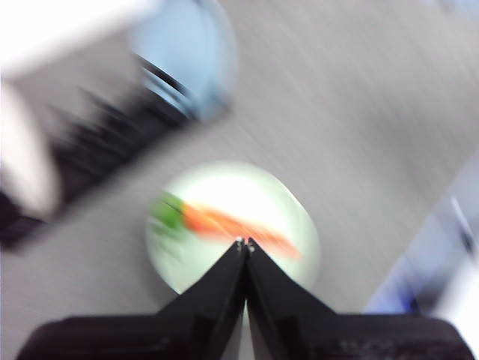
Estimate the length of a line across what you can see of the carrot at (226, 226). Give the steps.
Physical span ≈ 15.3 cm
Endpoints: (183, 216), (290, 242)
Span in pixels = sqrt((290 - 183)^2 + (242 - 216)^2) = 110 px
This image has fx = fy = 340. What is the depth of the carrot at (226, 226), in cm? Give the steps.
Depth = focal length * physical span / span in pixels = 340 * 15.3 / 110 = 47.3 cm
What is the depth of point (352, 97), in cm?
62.5
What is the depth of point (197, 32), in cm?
54.7
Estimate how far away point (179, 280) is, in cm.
43.3
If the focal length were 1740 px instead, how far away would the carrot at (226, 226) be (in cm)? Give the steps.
Depth = focal length * physical span / span in pixels = 1740 * 15.3 / 110 = 242.0 cm
